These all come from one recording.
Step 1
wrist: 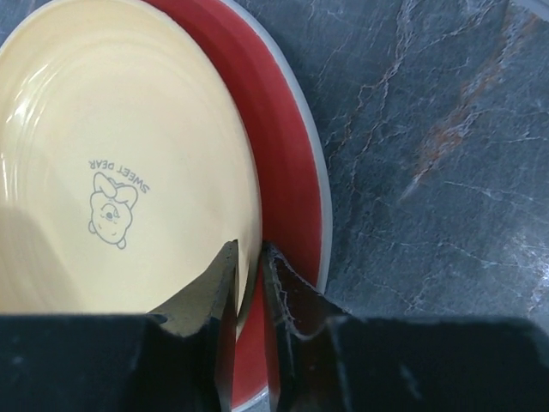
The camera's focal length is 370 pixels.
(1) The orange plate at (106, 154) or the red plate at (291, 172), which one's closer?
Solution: Between the red plate at (291, 172) and the orange plate at (106, 154), the one that comes first in depth is the red plate.
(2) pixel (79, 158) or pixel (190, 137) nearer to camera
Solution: Depth-wise, of pixel (79, 158) and pixel (190, 137), the nearer is pixel (190, 137).
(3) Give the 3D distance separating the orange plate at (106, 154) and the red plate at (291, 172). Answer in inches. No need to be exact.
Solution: The straight-line distance between the orange plate at (106, 154) and the red plate at (291, 172) is 4 inches.
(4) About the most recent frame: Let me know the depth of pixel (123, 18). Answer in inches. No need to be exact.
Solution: From where the picture was taken, pixel (123, 18) is about 6 inches away.
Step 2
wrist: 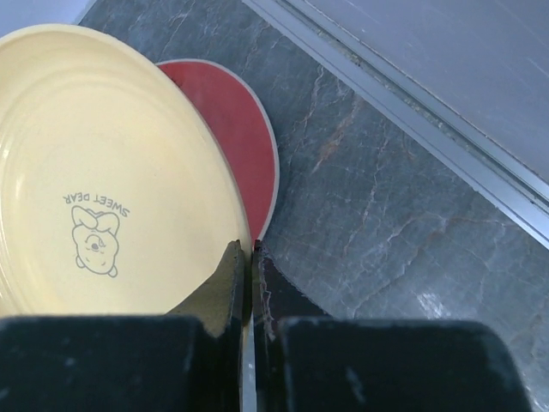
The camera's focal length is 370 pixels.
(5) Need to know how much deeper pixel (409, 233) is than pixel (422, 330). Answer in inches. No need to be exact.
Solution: The extra depth of pixel (409, 233) over pixel (422, 330) is 9 inches.
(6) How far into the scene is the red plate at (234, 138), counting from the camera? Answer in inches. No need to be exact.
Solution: The red plate at (234, 138) has a depth from the camera of 12 inches.
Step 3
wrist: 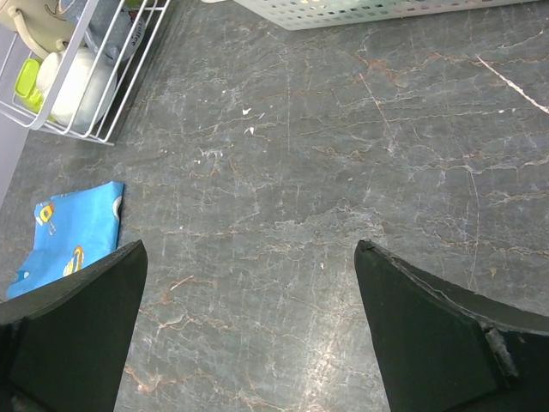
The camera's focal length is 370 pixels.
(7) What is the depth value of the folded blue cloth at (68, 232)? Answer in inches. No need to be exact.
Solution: The camera is separated from the folded blue cloth at (68, 232) by 19 inches.
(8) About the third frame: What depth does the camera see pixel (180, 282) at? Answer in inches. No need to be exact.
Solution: The camera sees pixel (180, 282) at a depth of 15 inches.
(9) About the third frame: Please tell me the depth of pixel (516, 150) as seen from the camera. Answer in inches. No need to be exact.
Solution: The camera's distance to pixel (516, 150) comes out to 10 inches.
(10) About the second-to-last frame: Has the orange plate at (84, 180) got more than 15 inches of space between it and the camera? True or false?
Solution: False.
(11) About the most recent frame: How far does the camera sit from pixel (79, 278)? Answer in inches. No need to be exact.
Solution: Pixel (79, 278) sits 4 inches from the camera.
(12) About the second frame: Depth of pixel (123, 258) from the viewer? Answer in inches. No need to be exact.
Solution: Measured from the camera, pixel (123, 258) is 7 inches away.
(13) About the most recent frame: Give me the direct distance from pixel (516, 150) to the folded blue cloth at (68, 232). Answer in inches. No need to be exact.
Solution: Straight-line distance, pixel (516, 150) to the folded blue cloth at (68, 232): 20 inches.
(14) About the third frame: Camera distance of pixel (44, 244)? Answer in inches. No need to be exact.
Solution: The image puts pixel (44, 244) at a depth of 20 inches.
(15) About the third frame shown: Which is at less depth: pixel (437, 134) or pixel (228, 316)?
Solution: Between pixel (228, 316) and pixel (437, 134), the nearer to the camera turns out to be pixel (437, 134).
